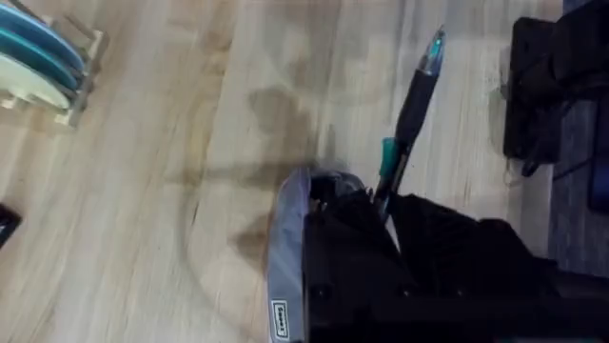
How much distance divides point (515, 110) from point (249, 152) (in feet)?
1.162

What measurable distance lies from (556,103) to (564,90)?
1.59 inches

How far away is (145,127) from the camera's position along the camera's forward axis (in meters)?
0.440

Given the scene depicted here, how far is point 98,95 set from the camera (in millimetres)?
443

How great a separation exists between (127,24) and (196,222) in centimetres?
27.9

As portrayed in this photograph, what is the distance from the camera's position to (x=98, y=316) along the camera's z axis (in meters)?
0.405

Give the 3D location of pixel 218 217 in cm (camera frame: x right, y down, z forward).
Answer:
(-10.3, 5.3, 42.8)

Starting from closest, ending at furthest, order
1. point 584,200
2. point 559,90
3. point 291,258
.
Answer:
point 291,258 → point 559,90 → point 584,200

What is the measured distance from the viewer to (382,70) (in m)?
0.467

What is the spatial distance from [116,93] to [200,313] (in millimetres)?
295

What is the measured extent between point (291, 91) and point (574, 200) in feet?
4.505

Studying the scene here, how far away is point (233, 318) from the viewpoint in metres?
0.413

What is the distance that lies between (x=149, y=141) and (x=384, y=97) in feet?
1.015

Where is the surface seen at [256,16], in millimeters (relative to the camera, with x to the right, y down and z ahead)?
(-61, -214, 469)

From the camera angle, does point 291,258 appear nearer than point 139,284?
Yes

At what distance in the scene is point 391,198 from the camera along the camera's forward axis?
0.647ft

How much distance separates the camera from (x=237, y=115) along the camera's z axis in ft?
1.469

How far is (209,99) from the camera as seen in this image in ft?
1.473

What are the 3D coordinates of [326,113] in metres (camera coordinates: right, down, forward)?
(0.033, -0.080, 0.454)

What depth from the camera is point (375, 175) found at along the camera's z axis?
17.55 inches

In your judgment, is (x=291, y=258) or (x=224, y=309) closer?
(x=291, y=258)

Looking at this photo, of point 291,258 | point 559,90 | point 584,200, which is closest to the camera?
point 291,258
